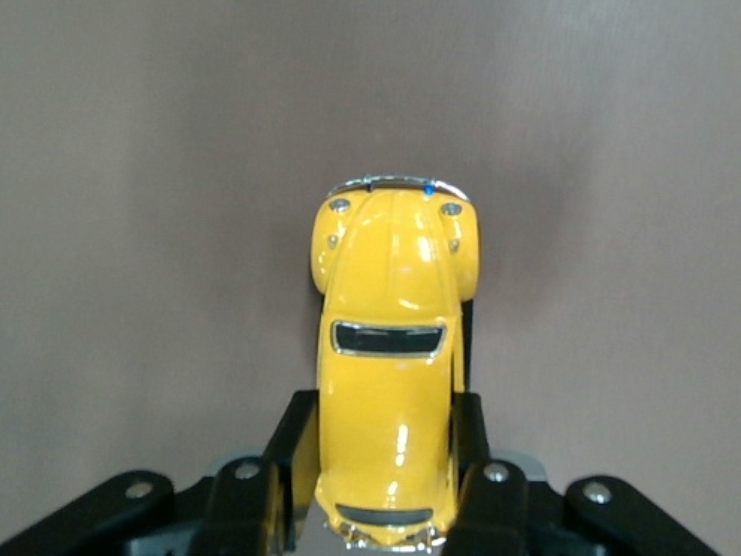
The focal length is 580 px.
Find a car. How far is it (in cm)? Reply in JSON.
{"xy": [396, 247], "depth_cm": 14.5}
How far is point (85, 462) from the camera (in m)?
0.180
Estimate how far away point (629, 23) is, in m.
0.166
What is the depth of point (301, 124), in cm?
17.1
